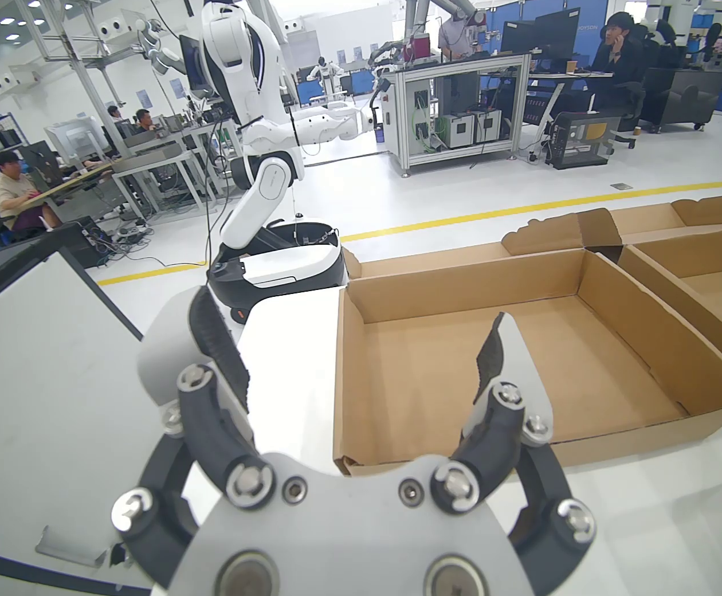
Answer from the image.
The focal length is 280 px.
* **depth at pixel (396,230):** 2.11 m
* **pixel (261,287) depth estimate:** 1.29 m
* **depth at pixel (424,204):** 2.37 m
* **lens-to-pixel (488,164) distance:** 2.81 m
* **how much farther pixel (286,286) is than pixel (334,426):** 1.08 m
